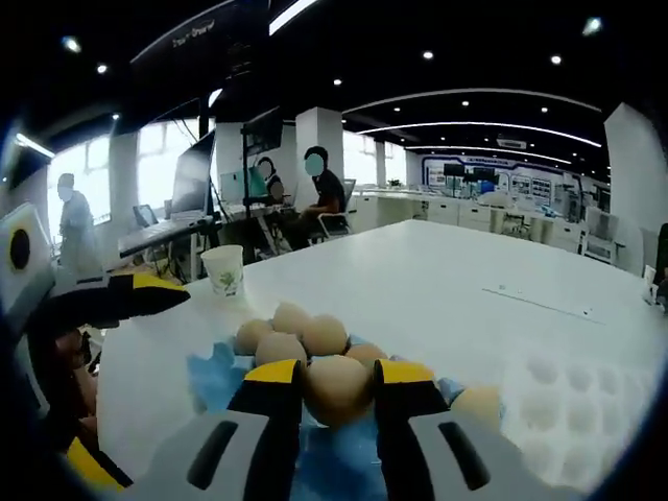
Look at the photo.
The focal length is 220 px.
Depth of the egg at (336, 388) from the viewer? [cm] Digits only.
8.8

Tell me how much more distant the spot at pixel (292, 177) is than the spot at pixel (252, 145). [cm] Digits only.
334.8

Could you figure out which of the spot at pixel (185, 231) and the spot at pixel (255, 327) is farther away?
spot at pixel (185, 231)

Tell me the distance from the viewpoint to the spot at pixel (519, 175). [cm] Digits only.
443.2

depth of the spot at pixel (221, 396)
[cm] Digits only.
13.2

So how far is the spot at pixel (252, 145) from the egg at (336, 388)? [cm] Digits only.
181.0

